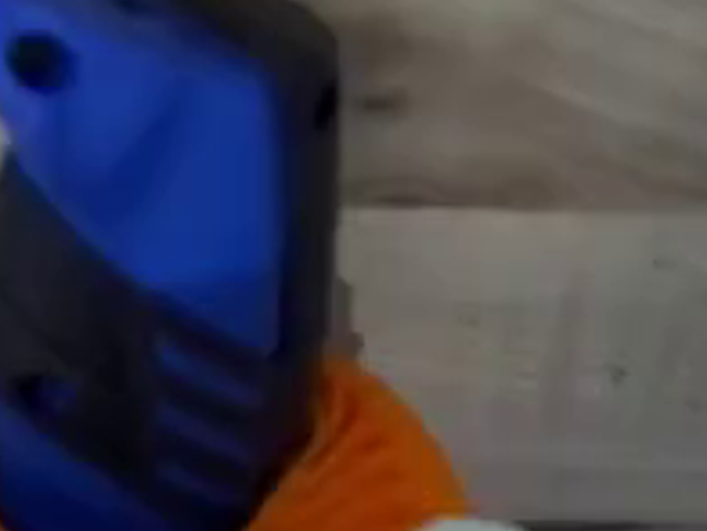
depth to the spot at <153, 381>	18 centimeters
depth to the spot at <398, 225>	20 centimeters
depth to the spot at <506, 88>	19 centimeters
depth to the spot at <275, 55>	17 centimeters
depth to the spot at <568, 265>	21 centimeters
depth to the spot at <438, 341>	21 centimeters
